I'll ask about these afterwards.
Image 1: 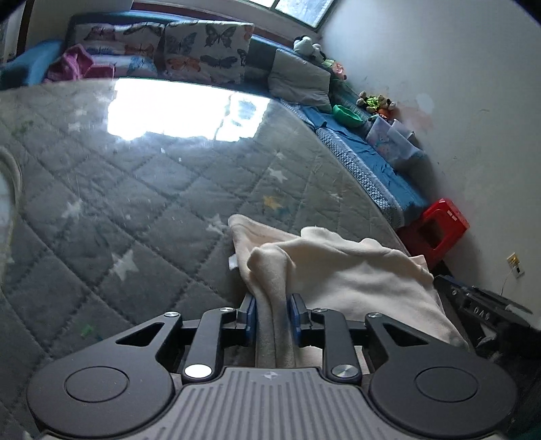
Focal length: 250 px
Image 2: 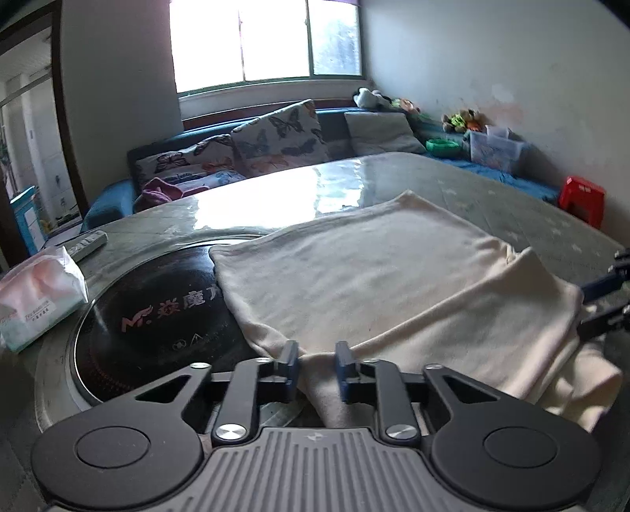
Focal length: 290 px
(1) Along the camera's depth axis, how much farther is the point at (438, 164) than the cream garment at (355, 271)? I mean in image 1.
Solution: With the cream garment at (355, 271) set to zero depth, the point at (438, 164) sits at 1.388 m.
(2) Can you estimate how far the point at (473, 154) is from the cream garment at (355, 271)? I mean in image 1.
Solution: The point at (473, 154) lies at a distance from the cream garment at (355, 271) of about 1.952 m.
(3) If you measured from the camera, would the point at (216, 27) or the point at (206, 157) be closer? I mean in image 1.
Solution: Of the point at (216, 27) and the point at (206, 157), nearest the camera position is the point at (206, 157).
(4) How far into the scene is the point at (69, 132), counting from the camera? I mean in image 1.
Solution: The distance between the camera and the point at (69, 132) comes out to 0.210 m.
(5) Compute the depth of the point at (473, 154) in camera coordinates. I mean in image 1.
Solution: The z-distance from the camera to the point at (473, 154) is 1.368 m.
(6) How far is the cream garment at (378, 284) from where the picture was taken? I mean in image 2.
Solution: The distance between the lens and the cream garment at (378, 284) is 0.251 m.
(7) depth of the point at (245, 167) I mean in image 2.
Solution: The depth of the point at (245, 167) is 1.719 m.
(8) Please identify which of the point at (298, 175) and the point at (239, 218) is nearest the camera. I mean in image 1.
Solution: Between the point at (298, 175) and the point at (239, 218), the one closer to the camera is the point at (239, 218).
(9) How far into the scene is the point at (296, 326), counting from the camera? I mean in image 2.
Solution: The point at (296, 326) sits 0.219 m from the camera.
